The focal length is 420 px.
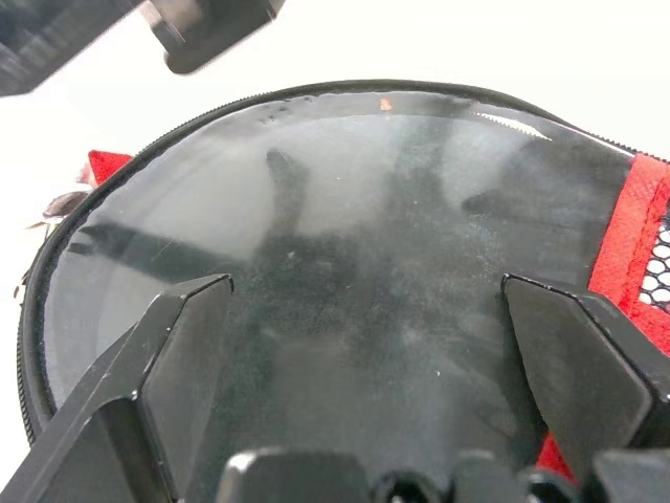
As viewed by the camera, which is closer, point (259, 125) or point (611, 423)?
point (611, 423)

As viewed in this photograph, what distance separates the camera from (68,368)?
106mm

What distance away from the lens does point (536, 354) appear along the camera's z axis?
0.089m

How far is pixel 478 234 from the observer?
12.7 centimetres

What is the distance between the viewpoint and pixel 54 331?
114 mm

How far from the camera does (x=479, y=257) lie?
0.398 feet

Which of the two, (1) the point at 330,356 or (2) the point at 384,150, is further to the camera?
(2) the point at 384,150

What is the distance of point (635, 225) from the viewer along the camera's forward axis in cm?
11.0

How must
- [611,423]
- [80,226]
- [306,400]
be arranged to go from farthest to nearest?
[80,226], [306,400], [611,423]

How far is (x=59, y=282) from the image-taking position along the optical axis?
129 mm

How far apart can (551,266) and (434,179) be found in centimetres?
4.8

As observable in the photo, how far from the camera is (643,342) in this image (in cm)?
6.6

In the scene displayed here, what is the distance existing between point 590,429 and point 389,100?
145 millimetres

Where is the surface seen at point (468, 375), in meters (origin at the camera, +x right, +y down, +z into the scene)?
(0.033, 0.030, 0.101)

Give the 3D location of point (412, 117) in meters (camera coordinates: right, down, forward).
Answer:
(0.032, -0.055, 0.168)

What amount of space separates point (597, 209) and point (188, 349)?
0.121m

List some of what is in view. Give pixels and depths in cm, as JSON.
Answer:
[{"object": "zip", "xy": [315, 87], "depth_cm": 18.4}]
